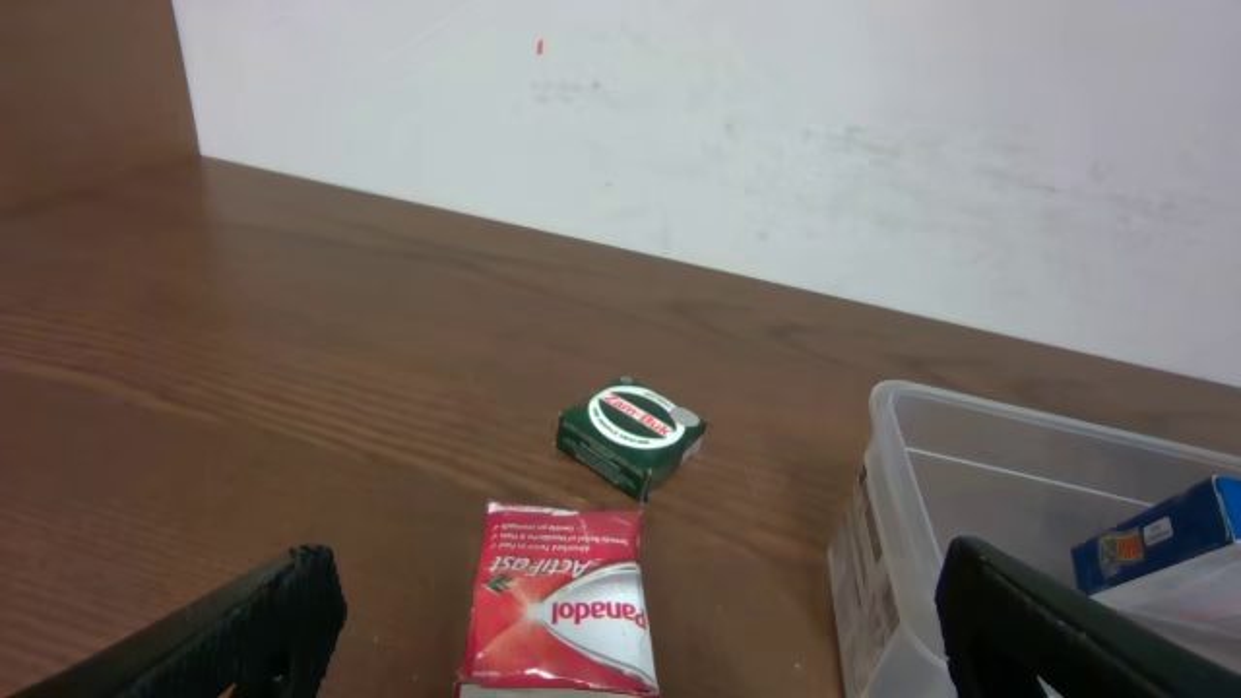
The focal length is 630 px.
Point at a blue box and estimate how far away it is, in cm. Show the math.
Location: (1187, 526)
Endpoints: (1150, 508), (1171, 567)
Span in pixels = sqrt((1171 - 1150)**2 + (567 - 508)**2) = 63 px
Physical span ~ 2.5 cm
Depth = focal length * physical span / span in pixels = 630 * 2.5 / 63 = 25.0 cm
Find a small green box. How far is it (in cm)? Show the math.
Location: (627, 433)
Endpoints: (584, 403), (678, 464)
Span in pixels = sqrt((678 - 584)**2 + (464 - 403)**2) = 112 px
Physical span ~ 6.2 cm
Depth = focal length * physical span / span in pixels = 630 * 6.2 / 112 = 34.9 cm
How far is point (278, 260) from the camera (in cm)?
49.9
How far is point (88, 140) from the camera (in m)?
0.539
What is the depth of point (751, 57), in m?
0.519
